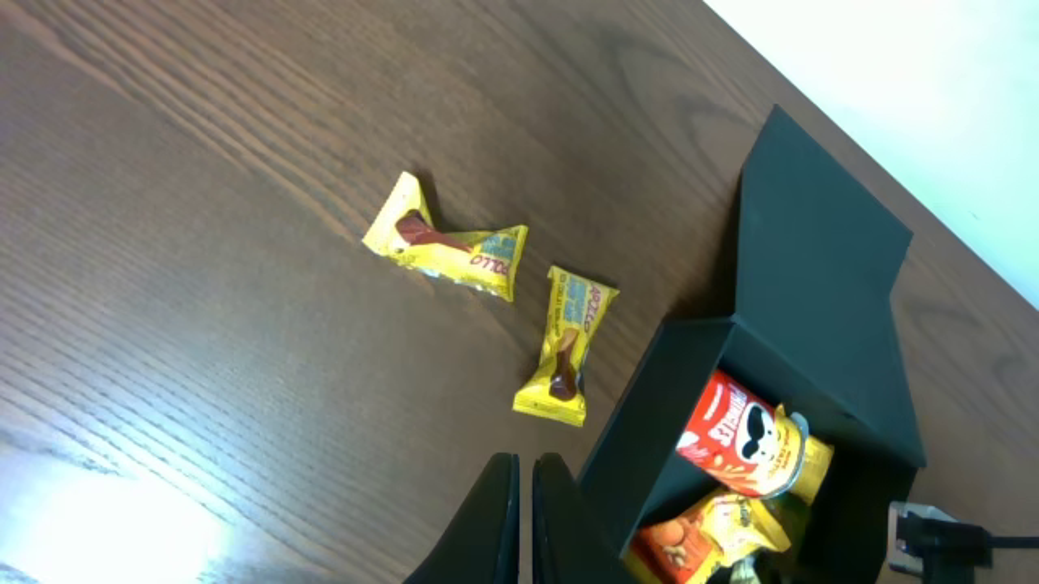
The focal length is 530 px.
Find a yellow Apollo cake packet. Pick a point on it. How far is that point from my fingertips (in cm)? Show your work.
Where the fingertips would meet: at (517, 479), depth: about 9.5 cm
Yellow Apollo cake packet: at (471, 257), depth: about 33.6 cm
Forward = object depth - fingertip depth = 33.6 - 9.5 = 24.1 cm
Right of the fingertips: about -3.2 cm
Down from the fingertips: about -5.6 cm
Distance = sqrt(forward^2 + right^2 + down^2) = sqrt(24.1^2 + (-3.2)^2 + (-5.6)^2) = 24.9 cm
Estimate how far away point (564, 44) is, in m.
0.413
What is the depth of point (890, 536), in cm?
31.8
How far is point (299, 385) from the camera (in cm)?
32.9
